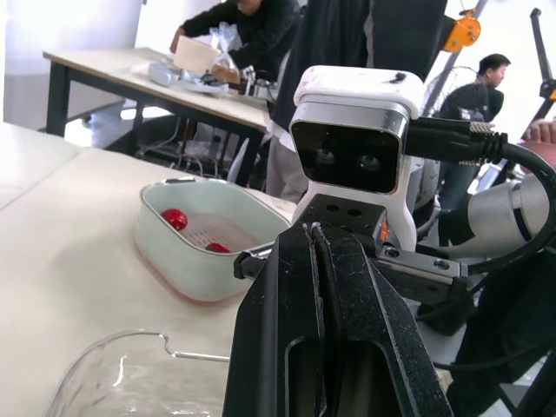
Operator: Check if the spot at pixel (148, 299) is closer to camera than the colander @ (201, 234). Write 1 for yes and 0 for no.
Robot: 1
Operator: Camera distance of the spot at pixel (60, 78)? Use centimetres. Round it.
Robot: 104 centimetres.
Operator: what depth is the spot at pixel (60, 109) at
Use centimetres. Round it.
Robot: 108 centimetres.
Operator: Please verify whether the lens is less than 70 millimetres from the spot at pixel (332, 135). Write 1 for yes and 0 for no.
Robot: 0
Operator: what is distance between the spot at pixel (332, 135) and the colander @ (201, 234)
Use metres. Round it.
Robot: 0.34 metres.
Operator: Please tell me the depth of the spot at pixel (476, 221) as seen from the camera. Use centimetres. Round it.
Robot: 30 centimetres.
